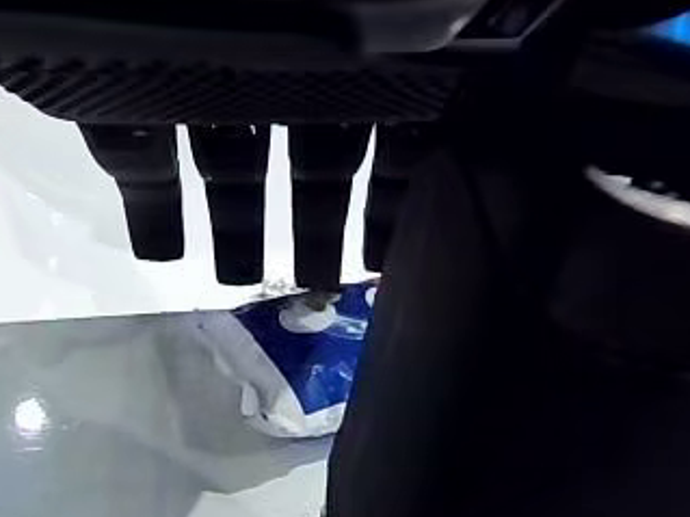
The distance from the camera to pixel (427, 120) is 8 cm.
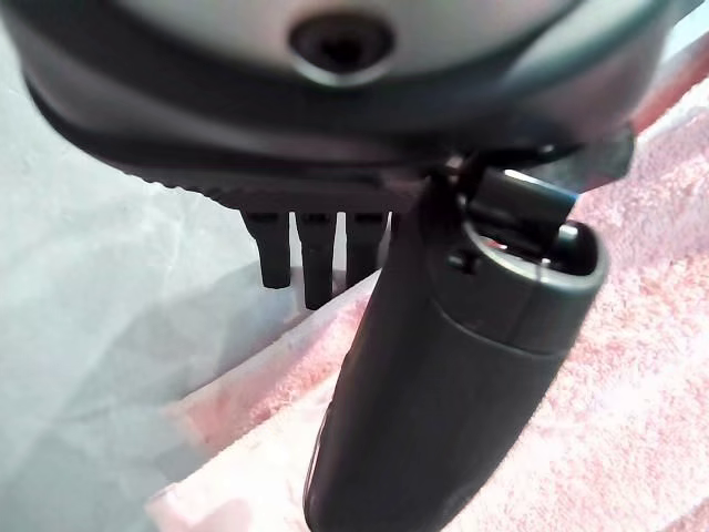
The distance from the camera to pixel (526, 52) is 4 cm.
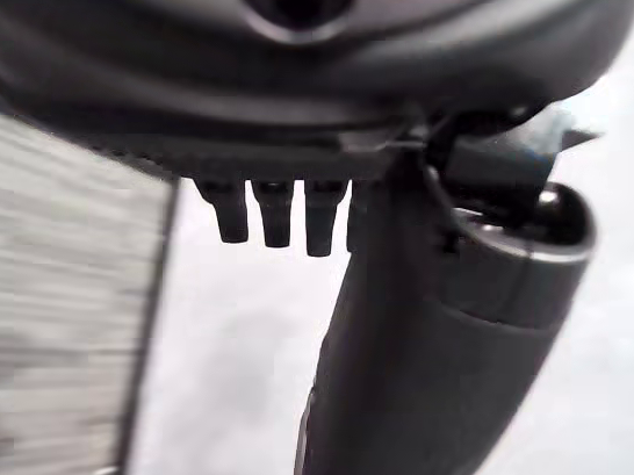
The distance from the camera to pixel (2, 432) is 52 cm.
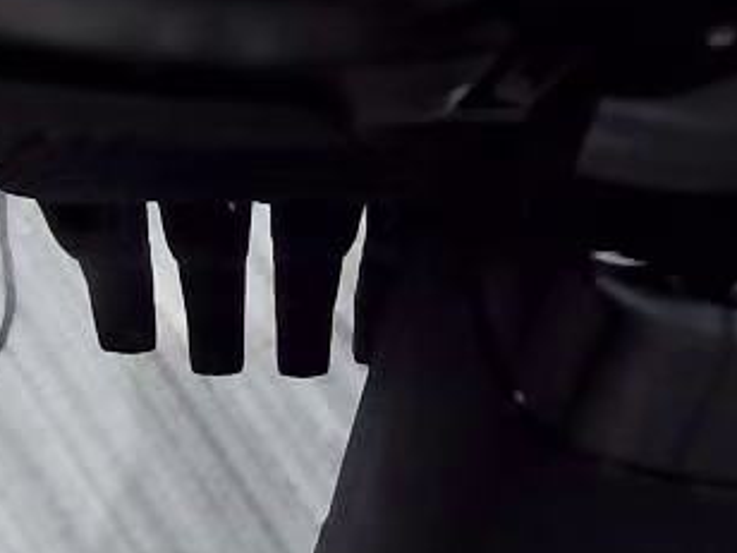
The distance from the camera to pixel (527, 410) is 6 cm.
